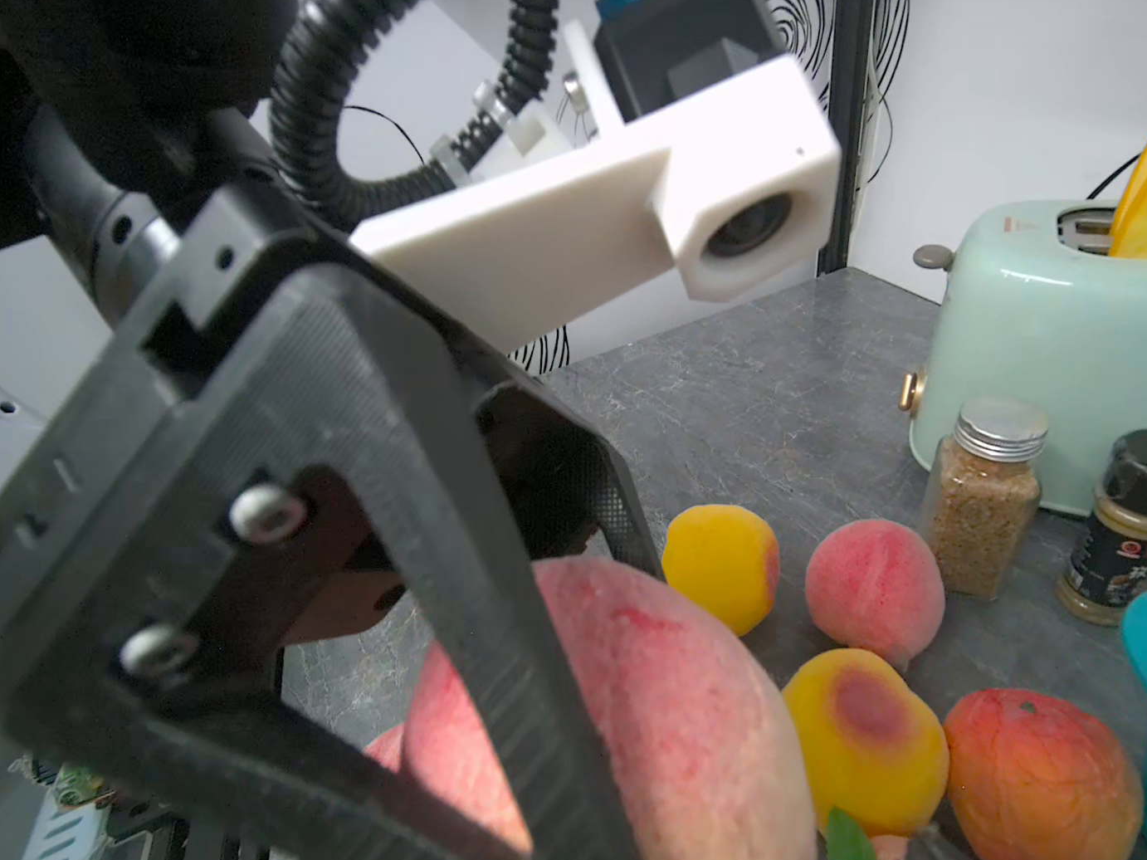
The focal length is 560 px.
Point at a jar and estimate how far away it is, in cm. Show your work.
Position in the image: (984, 492)
Edge pixels: (954, 591), (1010, 398)
Size in the image = √((1010 - 954)² + (591 - 398)²) = 201 px
Physical size ≈ 11.5 cm
Depth = focal length · physical size / size in the image = 560 · 11.5 / 201 = 32.0 cm
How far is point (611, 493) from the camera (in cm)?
14.8
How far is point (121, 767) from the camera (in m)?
0.07
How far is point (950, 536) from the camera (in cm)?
33.0
